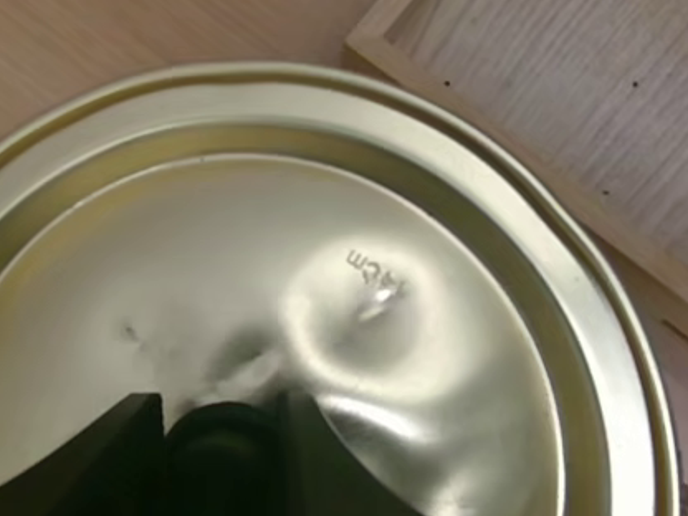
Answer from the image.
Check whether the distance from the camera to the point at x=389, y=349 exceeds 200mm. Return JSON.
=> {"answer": false}
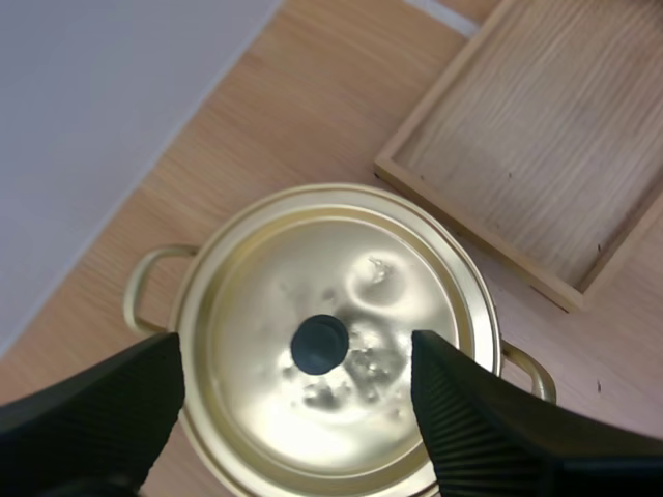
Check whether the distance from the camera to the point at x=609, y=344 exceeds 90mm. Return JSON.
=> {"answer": true}
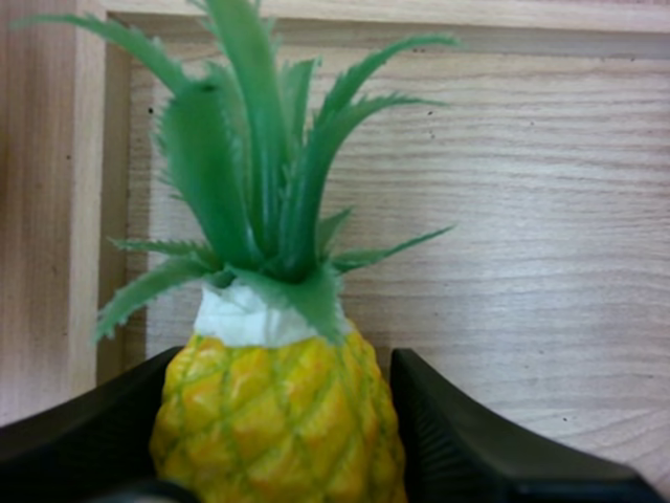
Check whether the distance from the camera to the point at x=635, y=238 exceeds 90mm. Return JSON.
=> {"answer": true}
